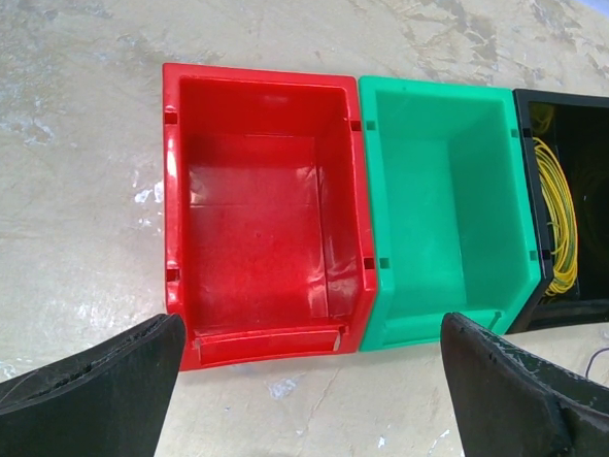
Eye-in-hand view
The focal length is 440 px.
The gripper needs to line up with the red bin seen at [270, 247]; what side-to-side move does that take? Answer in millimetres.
39 mm left.
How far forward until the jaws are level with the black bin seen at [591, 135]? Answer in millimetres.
250 mm.
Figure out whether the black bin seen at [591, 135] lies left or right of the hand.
Right.
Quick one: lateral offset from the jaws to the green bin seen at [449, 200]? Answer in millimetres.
108 mm right.
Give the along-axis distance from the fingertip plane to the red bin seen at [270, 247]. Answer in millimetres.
144 mm.
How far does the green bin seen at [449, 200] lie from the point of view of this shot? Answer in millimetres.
381 mm.
